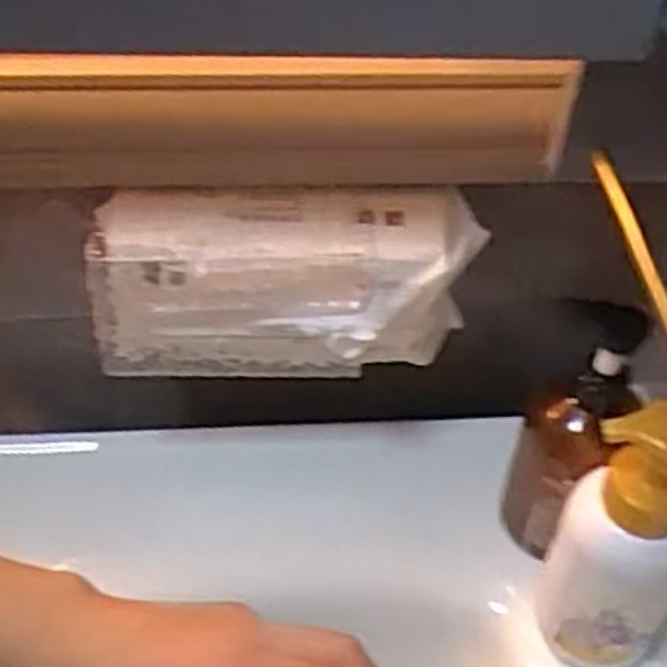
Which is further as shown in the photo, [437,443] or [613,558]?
[437,443]

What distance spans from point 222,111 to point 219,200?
5.7 cm

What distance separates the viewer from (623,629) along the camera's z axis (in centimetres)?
58.6

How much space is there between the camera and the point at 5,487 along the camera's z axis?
0.716m

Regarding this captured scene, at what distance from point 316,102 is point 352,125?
0.028 m

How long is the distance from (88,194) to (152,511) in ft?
0.803

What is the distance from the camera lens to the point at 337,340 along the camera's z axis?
0.614m

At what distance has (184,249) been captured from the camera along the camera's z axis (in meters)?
0.573

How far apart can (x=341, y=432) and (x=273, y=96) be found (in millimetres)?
282

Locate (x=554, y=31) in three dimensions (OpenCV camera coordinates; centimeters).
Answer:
(10.0, -13.7, 44.1)

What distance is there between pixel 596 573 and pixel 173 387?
1.209ft

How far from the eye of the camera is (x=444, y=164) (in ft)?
1.992

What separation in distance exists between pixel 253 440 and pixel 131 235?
0.222 metres

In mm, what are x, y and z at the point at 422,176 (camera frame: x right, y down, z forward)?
(56, -99, 615)

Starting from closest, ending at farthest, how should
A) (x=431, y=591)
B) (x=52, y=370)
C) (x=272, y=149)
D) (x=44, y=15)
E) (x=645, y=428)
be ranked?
(x=44, y=15), (x=645, y=428), (x=272, y=149), (x=431, y=591), (x=52, y=370)

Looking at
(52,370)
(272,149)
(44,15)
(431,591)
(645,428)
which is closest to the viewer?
(44,15)

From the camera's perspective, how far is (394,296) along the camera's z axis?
59.8cm

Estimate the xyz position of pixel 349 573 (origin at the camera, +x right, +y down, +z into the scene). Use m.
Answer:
(0.011, 0.168, 0.698)

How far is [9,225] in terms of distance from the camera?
64.9 centimetres

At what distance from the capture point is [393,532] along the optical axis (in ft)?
2.300

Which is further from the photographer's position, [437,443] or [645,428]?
[437,443]

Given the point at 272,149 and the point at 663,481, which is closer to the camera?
the point at 663,481

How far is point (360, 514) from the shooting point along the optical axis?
709mm
